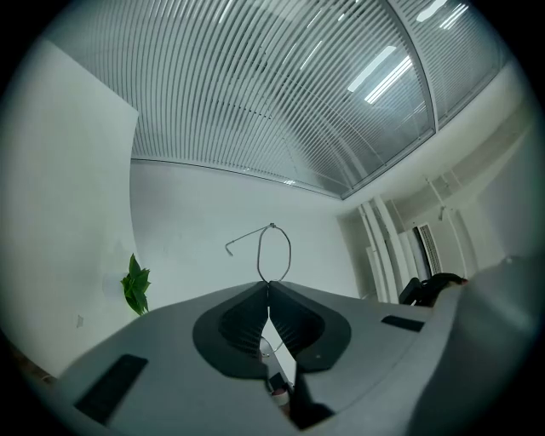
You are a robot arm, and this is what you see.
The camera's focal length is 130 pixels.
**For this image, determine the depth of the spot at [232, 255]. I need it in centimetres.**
72.6 centimetres

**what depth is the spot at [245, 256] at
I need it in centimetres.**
76.0 centimetres

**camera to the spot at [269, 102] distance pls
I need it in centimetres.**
38.6 centimetres

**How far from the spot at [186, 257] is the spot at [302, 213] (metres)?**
0.949 metres

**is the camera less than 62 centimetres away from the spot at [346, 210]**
No

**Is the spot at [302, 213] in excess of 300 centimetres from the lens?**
No

